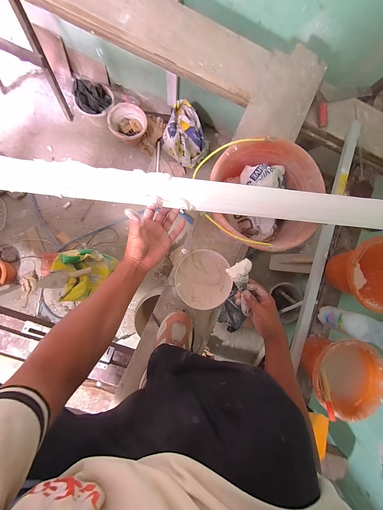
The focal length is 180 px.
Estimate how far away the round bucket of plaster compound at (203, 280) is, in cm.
56.8
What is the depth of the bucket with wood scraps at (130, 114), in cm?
128.2
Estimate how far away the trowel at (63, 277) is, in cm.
93.5
